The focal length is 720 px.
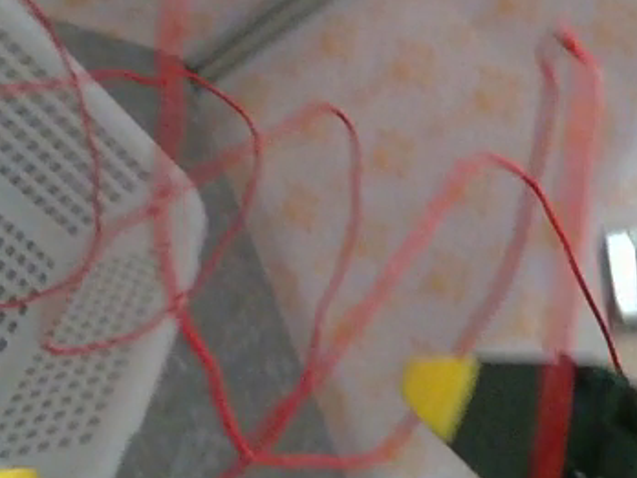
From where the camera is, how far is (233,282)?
0.702 meters

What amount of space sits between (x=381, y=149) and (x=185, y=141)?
0.666ft

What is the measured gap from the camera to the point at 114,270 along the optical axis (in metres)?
0.507

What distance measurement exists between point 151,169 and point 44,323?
0.413 feet

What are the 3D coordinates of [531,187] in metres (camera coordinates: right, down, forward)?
(0.204, -0.049, 0.680)

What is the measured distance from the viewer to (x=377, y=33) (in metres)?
0.754

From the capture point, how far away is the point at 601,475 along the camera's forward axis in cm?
23.5

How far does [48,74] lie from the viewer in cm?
47.5

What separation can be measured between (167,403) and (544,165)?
1.319ft

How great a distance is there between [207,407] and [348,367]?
8.83 inches

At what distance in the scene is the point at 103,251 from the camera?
0.526 metres

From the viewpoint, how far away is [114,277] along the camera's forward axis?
0.498m

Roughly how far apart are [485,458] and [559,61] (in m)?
0.497

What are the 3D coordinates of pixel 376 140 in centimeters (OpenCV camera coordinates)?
(6.1, -10.5, 76.0)

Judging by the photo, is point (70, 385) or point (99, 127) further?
point (99, 127)

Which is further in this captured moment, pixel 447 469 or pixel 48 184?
pixel 447 469

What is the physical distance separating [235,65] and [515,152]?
339mm

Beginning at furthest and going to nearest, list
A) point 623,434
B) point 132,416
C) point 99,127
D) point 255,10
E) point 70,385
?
point 255,10 > point 99,127 > point 70,385 > point 132,416 > point 623,434

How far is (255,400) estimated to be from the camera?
65.0 cm

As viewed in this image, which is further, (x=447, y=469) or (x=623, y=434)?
(x=447, y=469)

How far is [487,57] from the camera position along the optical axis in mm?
698

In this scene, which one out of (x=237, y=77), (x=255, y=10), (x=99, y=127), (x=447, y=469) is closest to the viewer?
(x=99, y=127)

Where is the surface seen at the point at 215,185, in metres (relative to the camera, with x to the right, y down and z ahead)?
(-0.106, -0.055, 0.751)
